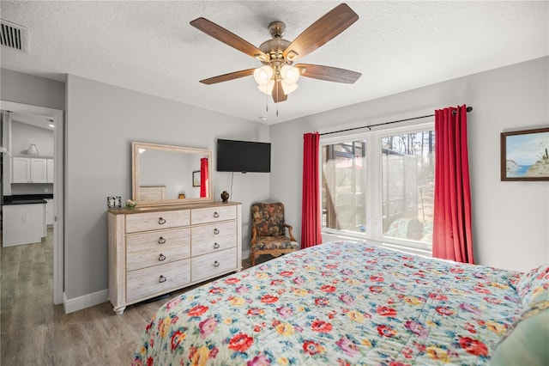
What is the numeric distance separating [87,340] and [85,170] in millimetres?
1668

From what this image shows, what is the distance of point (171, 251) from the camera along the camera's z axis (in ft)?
9.14

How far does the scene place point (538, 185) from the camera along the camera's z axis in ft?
7.18

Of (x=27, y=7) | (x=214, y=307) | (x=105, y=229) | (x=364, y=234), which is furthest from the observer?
(x=364, y=234)

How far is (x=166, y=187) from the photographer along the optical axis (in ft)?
10.6

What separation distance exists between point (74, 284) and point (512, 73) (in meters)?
4.95

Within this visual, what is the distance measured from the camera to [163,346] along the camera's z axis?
1.10m

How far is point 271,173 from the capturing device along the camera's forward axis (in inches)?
180

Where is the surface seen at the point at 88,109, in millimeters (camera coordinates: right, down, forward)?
(-2065, -815, 2631)

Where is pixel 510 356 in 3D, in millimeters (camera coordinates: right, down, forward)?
(692, 506, 693)

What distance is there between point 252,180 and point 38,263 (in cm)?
375

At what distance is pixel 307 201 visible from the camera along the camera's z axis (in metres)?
3.88

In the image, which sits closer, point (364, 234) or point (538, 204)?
point (538, 204)

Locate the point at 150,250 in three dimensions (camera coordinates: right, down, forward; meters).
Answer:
(-1.38, 0.75, 2.64)

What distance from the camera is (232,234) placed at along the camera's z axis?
11.3 feet

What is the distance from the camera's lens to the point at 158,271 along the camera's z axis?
269cm

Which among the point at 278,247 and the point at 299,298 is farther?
the point at 278,247

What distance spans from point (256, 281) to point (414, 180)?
2497 millimetres

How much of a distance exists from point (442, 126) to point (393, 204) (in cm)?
109

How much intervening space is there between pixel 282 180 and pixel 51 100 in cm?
328

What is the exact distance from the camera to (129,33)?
6.00 ft

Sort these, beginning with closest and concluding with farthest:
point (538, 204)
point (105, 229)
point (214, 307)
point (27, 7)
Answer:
point (214, 307)
point (27, 7)
point (538, 204)
point (105, 229)
